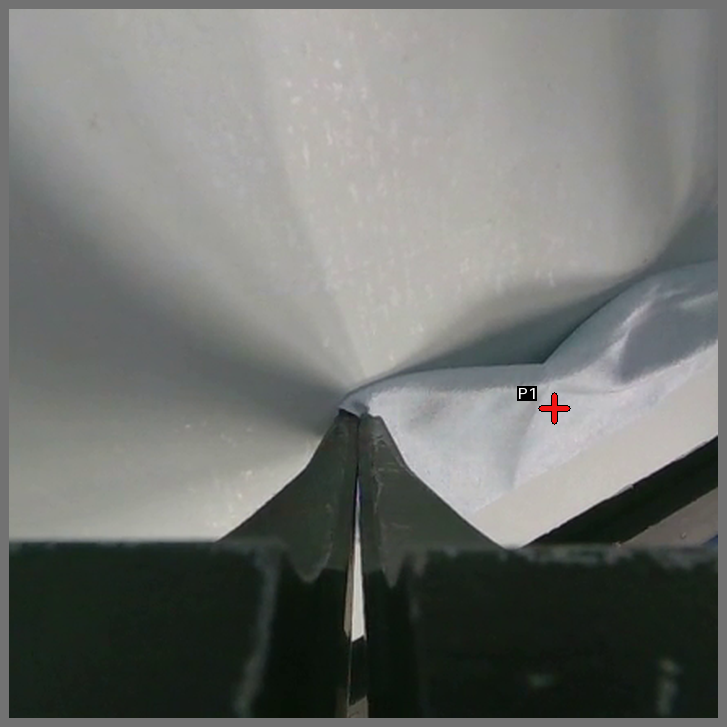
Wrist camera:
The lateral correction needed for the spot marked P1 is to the right.
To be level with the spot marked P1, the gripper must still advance 2.0 cm.
